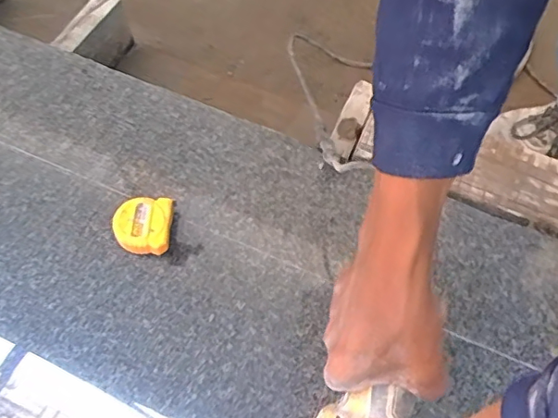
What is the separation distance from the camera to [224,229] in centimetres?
58.8

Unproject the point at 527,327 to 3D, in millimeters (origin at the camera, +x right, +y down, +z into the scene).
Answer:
(254, 122, 550)

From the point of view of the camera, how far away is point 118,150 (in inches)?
24.62

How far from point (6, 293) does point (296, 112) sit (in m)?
0.47

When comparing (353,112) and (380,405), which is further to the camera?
(353,112)

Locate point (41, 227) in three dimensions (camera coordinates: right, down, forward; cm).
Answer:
(-25.2, 2.0, 57.4)

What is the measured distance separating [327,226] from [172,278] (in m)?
0.18

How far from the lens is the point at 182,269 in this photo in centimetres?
56.3

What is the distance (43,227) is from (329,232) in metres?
0.31

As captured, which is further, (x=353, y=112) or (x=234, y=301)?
(x=353, y=112)

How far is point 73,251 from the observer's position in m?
0.57

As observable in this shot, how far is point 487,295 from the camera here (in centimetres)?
56.6

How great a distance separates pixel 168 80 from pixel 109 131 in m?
0.25

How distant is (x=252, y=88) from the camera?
855 millimetres

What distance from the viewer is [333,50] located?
0.94m

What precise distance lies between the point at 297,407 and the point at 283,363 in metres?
0.04

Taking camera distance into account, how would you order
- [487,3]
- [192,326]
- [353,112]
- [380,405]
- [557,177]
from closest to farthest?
[487,3], [380,405], [192,326], [557,177], [353,112]

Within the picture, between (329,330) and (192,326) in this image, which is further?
(192,326)

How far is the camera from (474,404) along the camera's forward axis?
20.56 inches

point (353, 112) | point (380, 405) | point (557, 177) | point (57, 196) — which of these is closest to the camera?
point (380, 405)

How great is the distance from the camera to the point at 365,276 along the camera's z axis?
0.34 m

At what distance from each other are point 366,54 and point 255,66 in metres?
0.20

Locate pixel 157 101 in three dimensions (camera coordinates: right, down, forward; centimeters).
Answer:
(-14.8, -13.2, 66.3)
